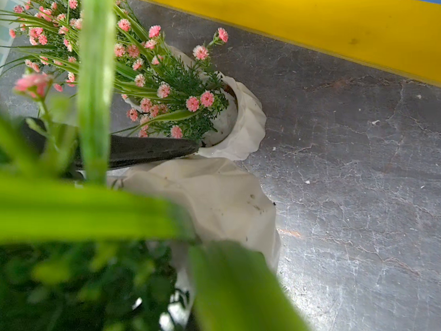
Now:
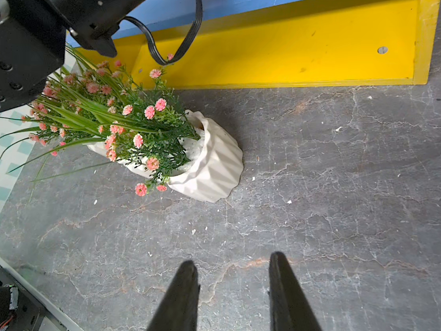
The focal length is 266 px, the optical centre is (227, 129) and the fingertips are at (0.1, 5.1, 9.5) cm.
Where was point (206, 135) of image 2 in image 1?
[239, 112]
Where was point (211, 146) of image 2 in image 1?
[243, 123]
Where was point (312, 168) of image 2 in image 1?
[338, 155]
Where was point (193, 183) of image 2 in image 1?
[216, 153]
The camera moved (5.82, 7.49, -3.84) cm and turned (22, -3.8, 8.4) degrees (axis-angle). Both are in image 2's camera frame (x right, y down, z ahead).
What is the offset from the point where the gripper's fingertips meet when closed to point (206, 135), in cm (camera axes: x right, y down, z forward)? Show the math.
In image 1: (239, 112)
Lens distortion: small
With the camera's turn undone = (239, 112) rotated by (-22, 3.8, -8.4) degrees = (263, 214)
Shift in y = 214 - 135 = 79 px
Pixels from centre = 214 - 129 = 85 px
Depth = (focal length * move down - pixels from centre * move ahead) / shift = (266 * 7.49 - 85 * (-3.84)) / 79 = (1992.34 - (-326.4)) / 79 = 2318.74 / 79 = 29.4 cm
Right of the camera = (x - centre x) * depth / focal length = (206 - 227) * 29.4 / 266 = -2.3 cm
Down from the camera = (y - centre y) * depth / focal length = (135 - 129) * 29.4 / 266 = 0.7 cm
From the fingertips = (right, down, depth) - fingertips = (-2.3, 0.7, 29.4) - (0.1, 5.1, 9.5) = (-2.4, -4.4, 19.9) cm
Would closing now pinch that exact spot? no
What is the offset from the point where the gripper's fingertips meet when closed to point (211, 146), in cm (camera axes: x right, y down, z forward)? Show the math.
In image 1: (243, 123)
Lens distortion: small
With the camera's turn undone = (243, 123) rotated by (-22, 3.8, -8.4) degrees = (269, 226)
Shift in y = 226 - 146 = 80 px
Pixels from centre = 226 - 129 = 97 px
Depth = (focal length * move down - pixels from centre * move ahead) / shift = (266 * 7.49 - 97 * (-3.84)) / 80 = (1992.34 - (-372.48)) / 80 = 2364.82 / 80 = 29.6 cm
Right of the camera: about -1.7 cm
Down from the camera: about 1.7 cm
From the fingertips = (right, down, depth) - fingertips = (-1.7, 1.7, 29.6) - (0.1, 5.1, 9.5) = (-1.8, -3.4, 20.1) cm
Would closing now pinch that exact spot? no
